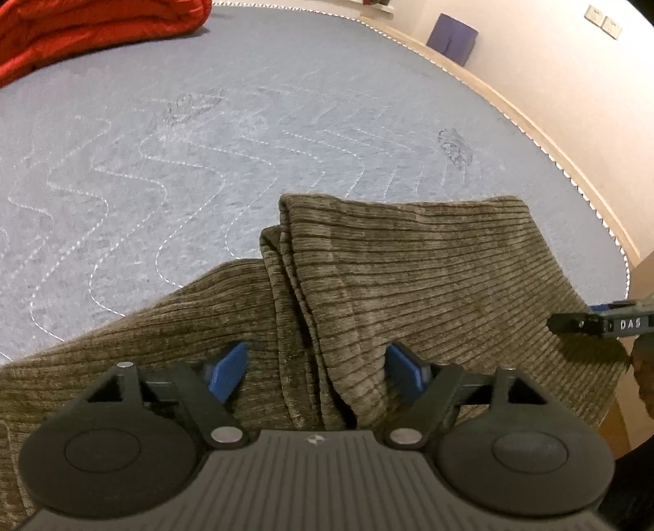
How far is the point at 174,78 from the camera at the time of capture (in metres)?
0.341

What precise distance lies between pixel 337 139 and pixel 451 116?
1.152 ft

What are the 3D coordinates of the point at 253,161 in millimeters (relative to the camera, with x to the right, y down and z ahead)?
(-58, -108, 264)

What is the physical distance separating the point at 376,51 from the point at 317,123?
0.638 meters

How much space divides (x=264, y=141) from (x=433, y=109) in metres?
0.395

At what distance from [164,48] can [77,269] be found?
1.798 ft

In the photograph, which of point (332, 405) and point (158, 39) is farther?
point (158, 39)

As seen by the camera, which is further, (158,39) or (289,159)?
(158,39)

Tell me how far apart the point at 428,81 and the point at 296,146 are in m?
0.608

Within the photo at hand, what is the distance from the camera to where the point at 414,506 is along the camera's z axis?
0.039m

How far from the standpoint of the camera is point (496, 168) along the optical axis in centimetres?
41.8

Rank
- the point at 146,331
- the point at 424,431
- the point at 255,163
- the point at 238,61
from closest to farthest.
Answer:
the point at 424,431, the point at 146,331, the point at 255,163, the point at 238,61

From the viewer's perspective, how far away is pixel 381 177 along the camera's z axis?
1.000 ft

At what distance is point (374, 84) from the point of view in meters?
0.492

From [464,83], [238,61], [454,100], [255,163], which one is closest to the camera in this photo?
[255,163]

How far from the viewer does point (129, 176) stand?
0.217 m

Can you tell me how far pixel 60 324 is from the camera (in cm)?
13.7

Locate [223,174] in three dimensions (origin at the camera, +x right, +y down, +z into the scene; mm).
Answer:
(-81, -90, 245)

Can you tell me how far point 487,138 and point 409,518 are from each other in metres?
0.651

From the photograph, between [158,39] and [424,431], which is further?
[158,39]

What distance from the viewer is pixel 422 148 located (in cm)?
37.3

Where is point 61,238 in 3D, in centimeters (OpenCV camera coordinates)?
(-18.9, -3.0, 16.6)

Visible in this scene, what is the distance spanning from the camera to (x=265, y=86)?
37.3 centimetres
